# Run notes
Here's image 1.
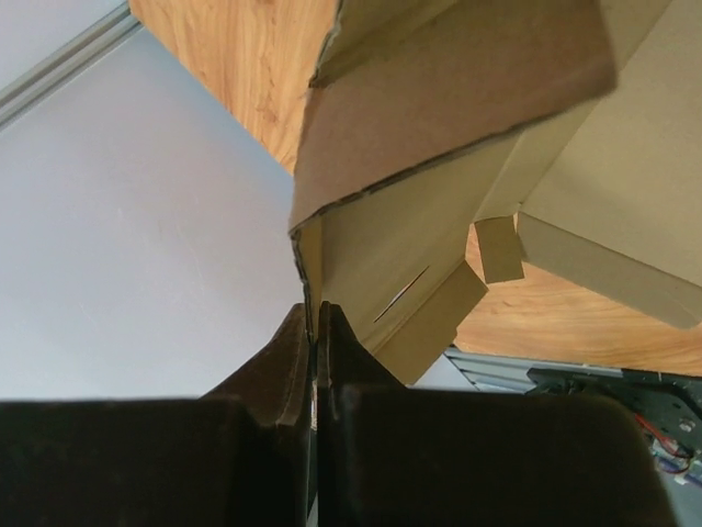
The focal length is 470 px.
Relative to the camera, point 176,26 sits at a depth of 585 mm.
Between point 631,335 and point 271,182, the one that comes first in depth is point 631,335.
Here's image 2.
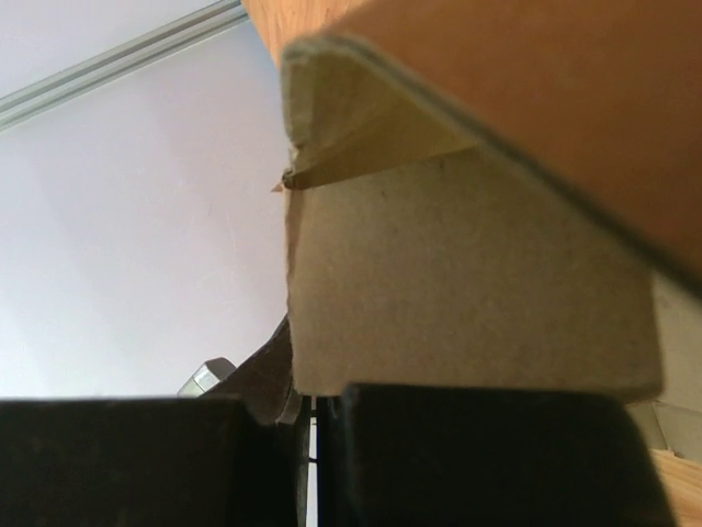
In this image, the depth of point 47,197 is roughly 695 mm.
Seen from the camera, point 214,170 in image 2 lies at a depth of 729 mm.
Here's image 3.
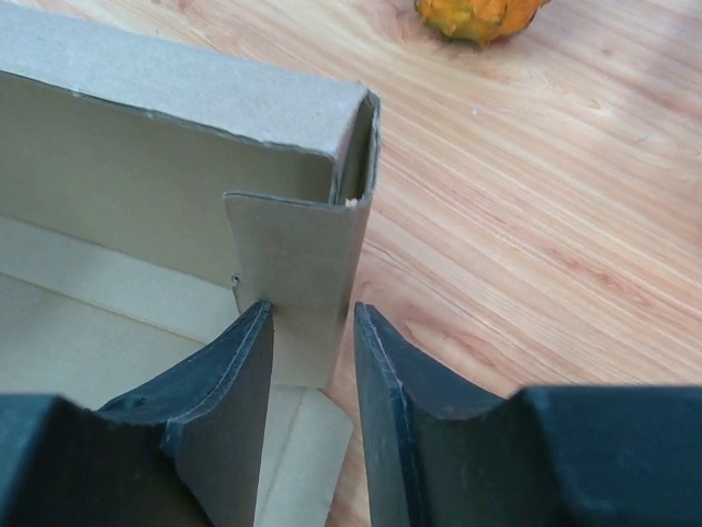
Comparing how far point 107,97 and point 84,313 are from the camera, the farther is point 84,313.
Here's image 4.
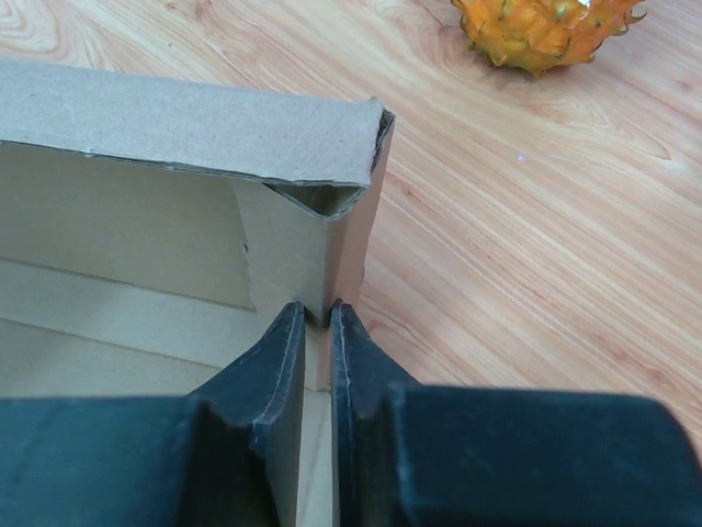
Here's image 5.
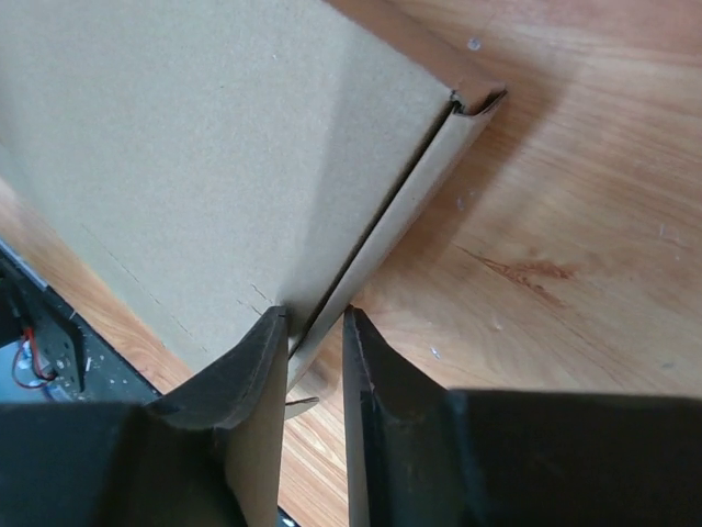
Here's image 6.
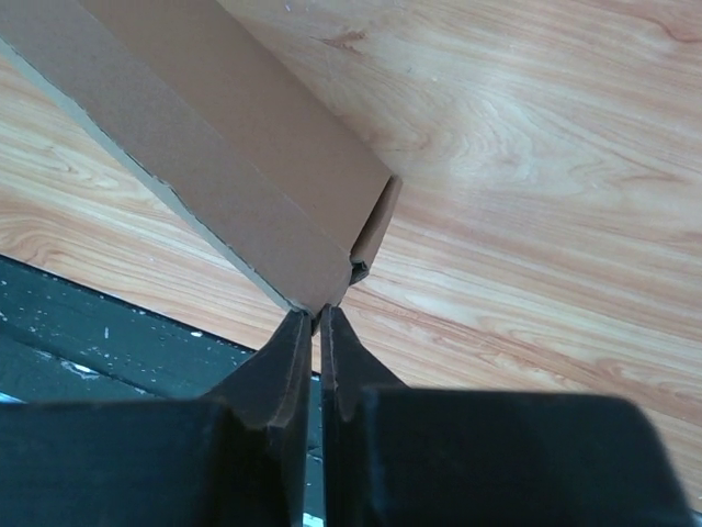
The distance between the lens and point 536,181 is 266 mm.
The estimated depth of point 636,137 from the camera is 253 mm.
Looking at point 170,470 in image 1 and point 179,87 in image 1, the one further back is point 179,87 in image 1.
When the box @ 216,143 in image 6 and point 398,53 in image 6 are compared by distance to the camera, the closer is the box @ 216,143 in image 6.
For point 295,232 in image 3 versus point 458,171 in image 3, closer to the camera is point 295,232 in image 3.
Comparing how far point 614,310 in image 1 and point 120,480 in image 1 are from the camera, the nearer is point 120,480 in image 1.
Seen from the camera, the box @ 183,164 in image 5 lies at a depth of 142 mm.
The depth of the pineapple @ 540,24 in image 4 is 239 mm.
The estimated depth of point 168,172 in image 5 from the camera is 147 mm.
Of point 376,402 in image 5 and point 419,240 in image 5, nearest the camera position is point 376,402 in image 5.
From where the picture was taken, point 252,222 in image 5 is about 136 mm away.
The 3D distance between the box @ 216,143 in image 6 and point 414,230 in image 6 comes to 157 mm.
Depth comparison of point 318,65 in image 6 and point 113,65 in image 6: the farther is point 318,65 in image 6.
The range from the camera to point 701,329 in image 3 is 248 mm.
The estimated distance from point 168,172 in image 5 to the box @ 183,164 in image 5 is 9 mm.
